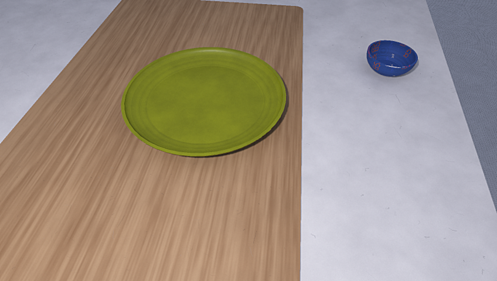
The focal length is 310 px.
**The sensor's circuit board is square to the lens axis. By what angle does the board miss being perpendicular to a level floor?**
~49°

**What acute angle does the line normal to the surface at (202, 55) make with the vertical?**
~27°

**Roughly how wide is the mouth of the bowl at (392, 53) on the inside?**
~75 mm

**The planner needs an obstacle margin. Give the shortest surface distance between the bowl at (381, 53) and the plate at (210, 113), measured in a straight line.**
~157 mm

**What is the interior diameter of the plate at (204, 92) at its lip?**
~234 mm

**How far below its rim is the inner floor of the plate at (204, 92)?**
~16 mm

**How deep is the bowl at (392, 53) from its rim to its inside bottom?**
~28 mm

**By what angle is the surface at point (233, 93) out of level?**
~0°

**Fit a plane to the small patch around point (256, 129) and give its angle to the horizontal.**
~22°

